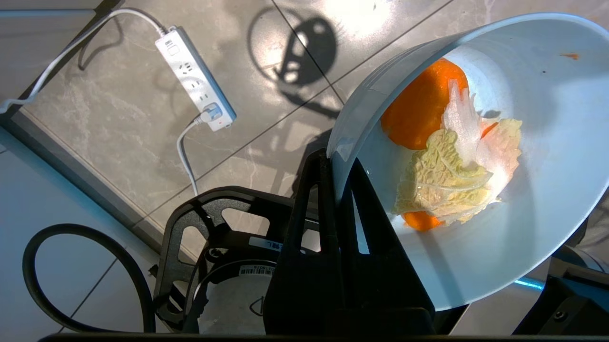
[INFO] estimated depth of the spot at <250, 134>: 710 millimetres
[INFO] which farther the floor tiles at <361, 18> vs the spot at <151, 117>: the spot at <151, 117>
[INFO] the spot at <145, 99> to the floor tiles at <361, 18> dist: 486 millimetres
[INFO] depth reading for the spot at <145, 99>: 679 millimetres
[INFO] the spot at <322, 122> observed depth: 691 millimetres
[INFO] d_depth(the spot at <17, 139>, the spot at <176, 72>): 110 millimetres
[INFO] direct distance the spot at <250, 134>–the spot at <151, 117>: 224 millimetres
